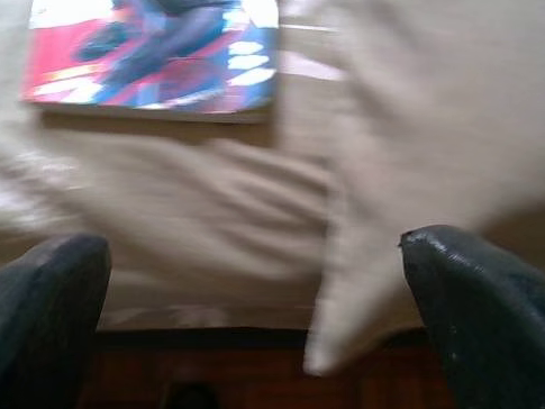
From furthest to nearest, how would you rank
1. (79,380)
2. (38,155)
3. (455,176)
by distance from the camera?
(38,155) → (455,176) → (79,380)

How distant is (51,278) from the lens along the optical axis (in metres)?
0.071

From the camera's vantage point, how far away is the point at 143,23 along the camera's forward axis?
10.88 inches

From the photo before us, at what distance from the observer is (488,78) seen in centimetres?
19.7

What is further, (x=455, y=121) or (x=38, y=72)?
(x=38, y=72)

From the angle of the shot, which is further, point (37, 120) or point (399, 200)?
point (37, 120)

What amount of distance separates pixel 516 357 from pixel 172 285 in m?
0.248

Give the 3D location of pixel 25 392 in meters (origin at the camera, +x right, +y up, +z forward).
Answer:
(-0.035, -0.027, 0.061)

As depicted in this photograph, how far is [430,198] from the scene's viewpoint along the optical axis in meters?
0.208

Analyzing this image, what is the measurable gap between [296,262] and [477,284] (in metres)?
0.204

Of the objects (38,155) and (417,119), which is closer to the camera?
(417,119)

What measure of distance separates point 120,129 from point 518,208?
0.710ft

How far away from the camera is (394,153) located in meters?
0.220

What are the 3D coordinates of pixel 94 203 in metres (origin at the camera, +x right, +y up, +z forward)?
(-0.109, 0.000, 0.268)

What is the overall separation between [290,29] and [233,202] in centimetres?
11.6

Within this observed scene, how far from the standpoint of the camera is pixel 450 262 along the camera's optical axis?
0.084m

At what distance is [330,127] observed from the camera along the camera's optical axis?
0.260 metres

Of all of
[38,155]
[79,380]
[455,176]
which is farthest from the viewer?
[38,155]

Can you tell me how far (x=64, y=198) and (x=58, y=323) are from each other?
217 millimetres

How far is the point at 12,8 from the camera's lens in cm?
28.1

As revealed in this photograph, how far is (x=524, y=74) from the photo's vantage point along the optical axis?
192 millimetres

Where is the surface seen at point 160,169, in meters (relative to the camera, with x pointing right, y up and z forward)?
(-0.069, 0.021, 0.269)

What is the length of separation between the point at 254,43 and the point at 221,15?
0.028 meters
